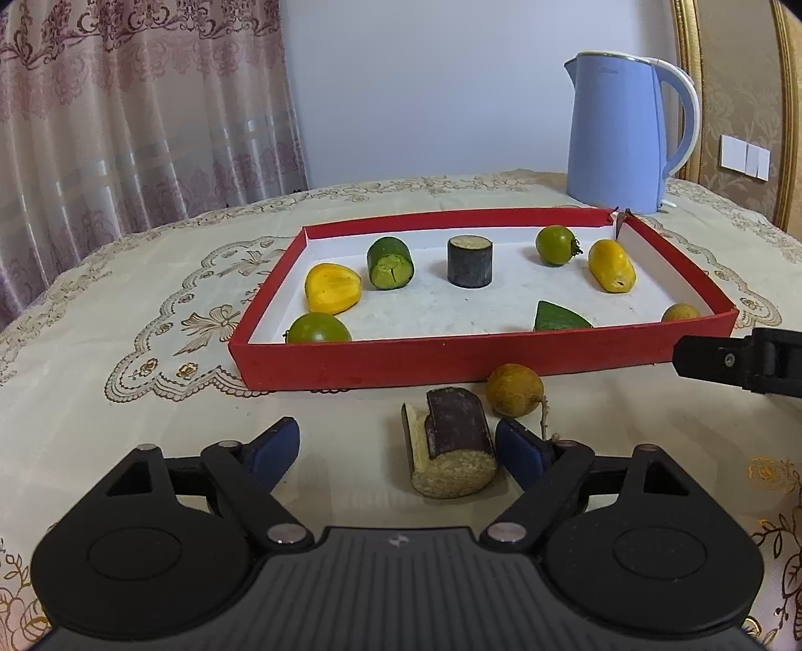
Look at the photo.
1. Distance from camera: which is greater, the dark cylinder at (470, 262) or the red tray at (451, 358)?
dark cylinder
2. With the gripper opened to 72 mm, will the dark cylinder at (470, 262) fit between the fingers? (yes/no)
yes
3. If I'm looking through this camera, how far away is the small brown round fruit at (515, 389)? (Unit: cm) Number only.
16.2
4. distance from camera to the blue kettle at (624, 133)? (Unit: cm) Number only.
37.9
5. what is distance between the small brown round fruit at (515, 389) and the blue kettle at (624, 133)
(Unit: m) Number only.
0.439
